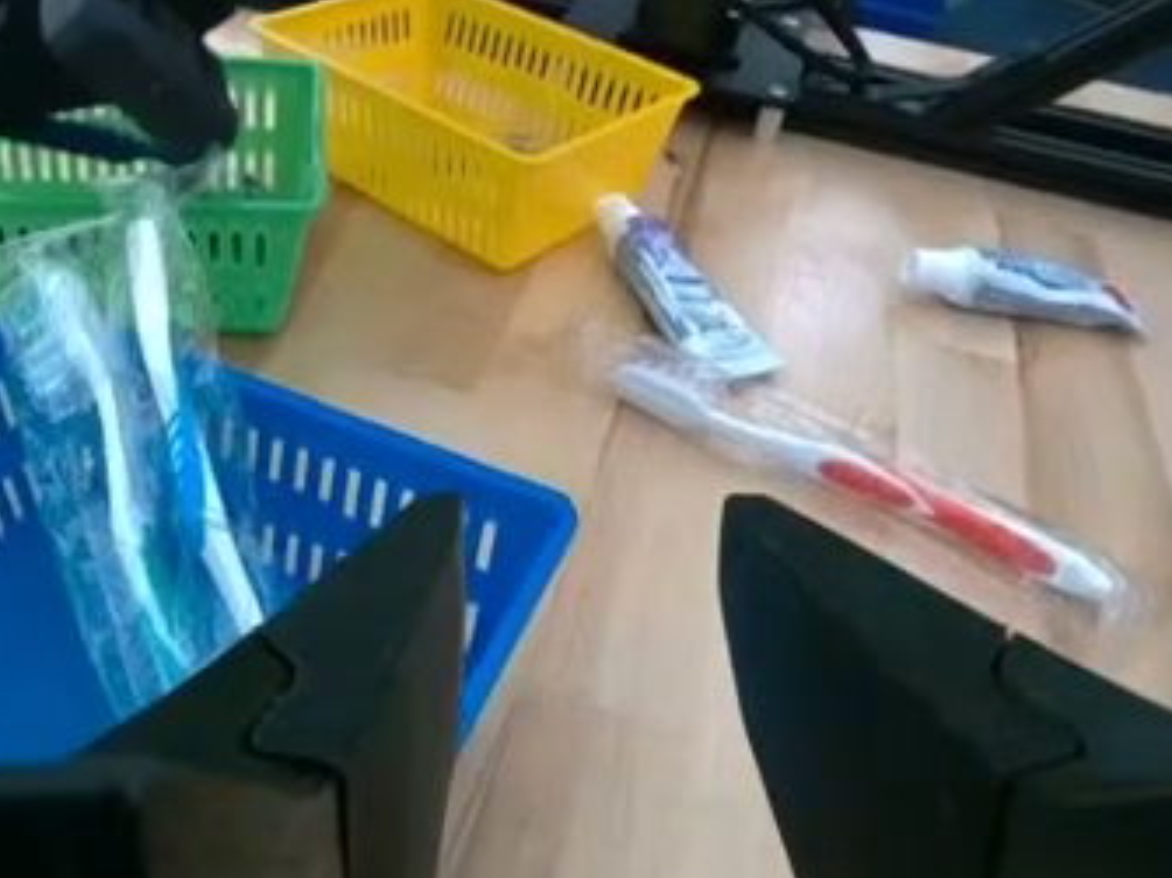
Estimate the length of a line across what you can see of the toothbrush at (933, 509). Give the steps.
Physical size ≈ 16.4 cm
Edge pixels: (614, 371), (1121, 590)
Size in pixels = √((1121 - 614)² + (590 - 371)²) = 552 px
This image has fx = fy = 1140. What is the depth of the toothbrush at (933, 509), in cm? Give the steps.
Depth = focal length · physical size / size in pixels = 1140 · 16.4 / 552 = 33.9 cm
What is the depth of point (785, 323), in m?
0.429
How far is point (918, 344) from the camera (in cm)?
42.7
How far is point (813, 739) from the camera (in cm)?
8.3
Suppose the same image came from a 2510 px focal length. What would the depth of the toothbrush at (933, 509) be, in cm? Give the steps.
Depth = focal length · physical size / size in pixels = 2510 · 16.4 / 552 = 74.6 cm
